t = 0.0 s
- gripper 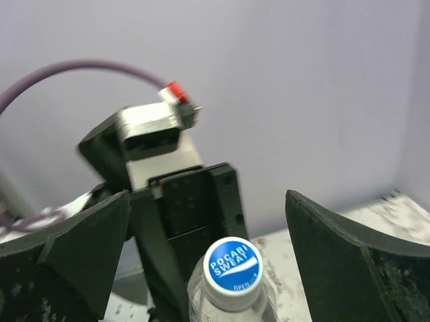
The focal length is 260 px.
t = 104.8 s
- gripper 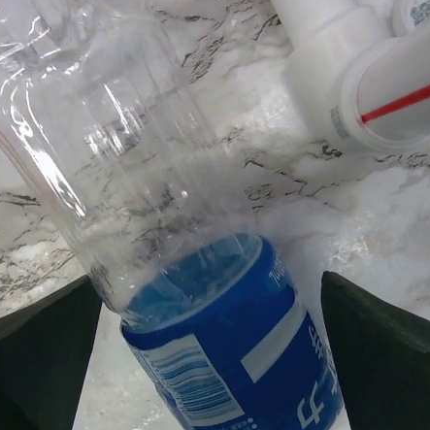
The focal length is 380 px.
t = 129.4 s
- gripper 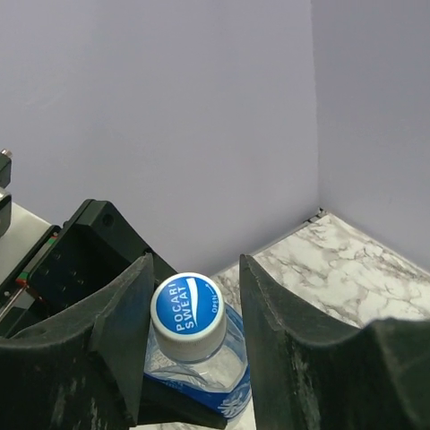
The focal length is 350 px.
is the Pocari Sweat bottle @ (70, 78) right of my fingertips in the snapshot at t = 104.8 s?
No
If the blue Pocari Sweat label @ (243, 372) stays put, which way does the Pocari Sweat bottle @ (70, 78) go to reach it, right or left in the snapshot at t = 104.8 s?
right
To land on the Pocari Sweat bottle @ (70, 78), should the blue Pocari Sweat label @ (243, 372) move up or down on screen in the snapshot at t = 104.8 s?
up
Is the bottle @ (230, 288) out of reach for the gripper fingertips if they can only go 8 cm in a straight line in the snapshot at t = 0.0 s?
No
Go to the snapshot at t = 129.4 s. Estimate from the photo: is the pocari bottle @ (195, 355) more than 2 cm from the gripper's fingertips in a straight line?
Yes
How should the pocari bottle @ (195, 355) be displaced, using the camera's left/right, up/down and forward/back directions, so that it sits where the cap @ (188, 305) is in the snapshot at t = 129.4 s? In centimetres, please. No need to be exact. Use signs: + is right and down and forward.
[0, -2, 0]
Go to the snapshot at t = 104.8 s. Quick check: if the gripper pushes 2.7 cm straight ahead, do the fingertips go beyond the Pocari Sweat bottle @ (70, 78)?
No
